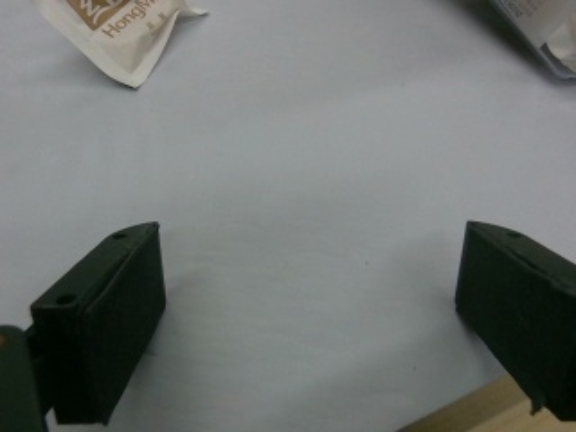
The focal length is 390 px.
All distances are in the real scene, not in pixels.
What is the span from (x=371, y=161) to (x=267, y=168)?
0.036 metres

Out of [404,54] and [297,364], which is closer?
[297,364]

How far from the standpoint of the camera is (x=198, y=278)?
107mm

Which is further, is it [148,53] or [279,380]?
[148,53]

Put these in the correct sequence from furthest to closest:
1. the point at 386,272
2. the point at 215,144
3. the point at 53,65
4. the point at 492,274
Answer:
the point at 53,65, the point at 215,144, the point at 386,272, the point at 492,274

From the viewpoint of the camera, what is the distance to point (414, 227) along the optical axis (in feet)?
0.388

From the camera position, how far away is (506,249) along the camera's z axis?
0.076 metres

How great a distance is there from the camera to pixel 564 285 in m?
0.064

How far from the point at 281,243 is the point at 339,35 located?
0.115 meters

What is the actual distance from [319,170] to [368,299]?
47 mm

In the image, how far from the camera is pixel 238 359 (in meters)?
0.095

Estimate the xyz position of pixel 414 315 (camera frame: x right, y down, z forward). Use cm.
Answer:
(3.3, 2.6, 10.2)

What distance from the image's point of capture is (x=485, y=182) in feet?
0.425

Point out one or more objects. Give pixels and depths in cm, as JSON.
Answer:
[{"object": "loose sachet", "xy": [119, 31], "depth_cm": 15.7}]

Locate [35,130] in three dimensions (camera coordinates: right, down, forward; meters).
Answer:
(-0.091, -0.031, 0.138)

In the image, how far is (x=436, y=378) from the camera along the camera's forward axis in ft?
0.307

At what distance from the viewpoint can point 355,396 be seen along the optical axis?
0.091 m

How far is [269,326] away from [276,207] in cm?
3.8
